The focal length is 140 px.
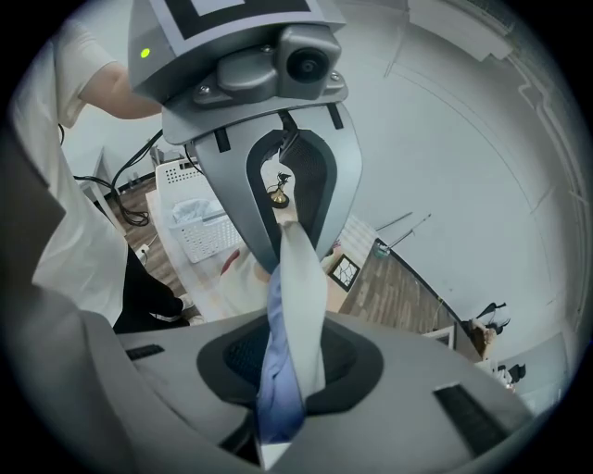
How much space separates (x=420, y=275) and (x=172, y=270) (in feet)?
10.699

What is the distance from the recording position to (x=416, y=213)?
142.9 cm

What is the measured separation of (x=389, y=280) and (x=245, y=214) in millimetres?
2192

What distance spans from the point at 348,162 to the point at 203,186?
63.5 centimetres

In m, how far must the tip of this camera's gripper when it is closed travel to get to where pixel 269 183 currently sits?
0.837

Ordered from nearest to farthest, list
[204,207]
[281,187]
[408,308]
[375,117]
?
[204,207]
[281,187]
[375,117]
[408,308]

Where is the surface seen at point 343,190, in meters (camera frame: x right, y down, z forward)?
(0.040, -0.035, 0.103)

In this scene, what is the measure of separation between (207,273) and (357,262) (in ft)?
2.101

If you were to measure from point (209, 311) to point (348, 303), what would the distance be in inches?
53.30

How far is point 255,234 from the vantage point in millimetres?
101

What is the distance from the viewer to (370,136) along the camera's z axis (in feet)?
4.430

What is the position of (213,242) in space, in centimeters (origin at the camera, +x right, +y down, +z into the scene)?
(-24.2, 2.2, 39.9)

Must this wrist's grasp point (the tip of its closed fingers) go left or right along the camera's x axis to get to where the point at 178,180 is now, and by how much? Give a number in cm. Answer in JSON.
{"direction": "left", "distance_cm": 43.8}

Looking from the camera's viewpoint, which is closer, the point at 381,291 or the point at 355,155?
the point at 355,155

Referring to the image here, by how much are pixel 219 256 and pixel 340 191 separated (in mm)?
476

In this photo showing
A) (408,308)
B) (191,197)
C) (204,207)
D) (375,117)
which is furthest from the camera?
(408,308)

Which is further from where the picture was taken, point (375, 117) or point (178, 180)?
point (375, 117)

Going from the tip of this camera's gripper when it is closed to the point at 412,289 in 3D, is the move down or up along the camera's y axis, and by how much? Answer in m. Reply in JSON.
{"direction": "down", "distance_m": 0.790}

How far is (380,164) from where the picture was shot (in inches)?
57.13

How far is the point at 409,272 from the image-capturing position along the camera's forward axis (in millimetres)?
1891

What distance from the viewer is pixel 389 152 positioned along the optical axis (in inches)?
51.66

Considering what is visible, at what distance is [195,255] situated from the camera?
1.287 feet

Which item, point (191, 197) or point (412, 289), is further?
point (412, 289)

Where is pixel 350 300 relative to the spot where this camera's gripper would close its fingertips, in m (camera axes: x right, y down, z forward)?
(0.626, 0.636, 1.223)

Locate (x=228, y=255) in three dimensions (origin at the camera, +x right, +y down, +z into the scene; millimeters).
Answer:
(-228, 72, 474)

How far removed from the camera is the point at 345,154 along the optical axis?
0.322 ft

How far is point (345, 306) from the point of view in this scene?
4.160 ft
